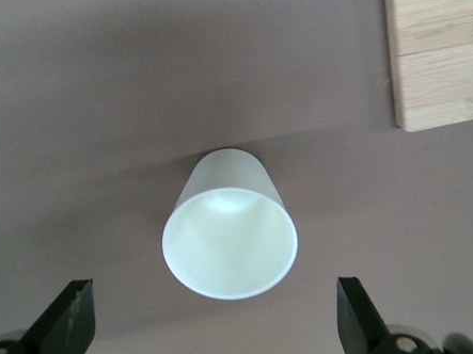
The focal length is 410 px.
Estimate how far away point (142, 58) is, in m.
0.275
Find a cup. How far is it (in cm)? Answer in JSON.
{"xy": [230, 239], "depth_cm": 29.6}
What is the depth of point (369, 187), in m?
0.315
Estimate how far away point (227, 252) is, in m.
0.284
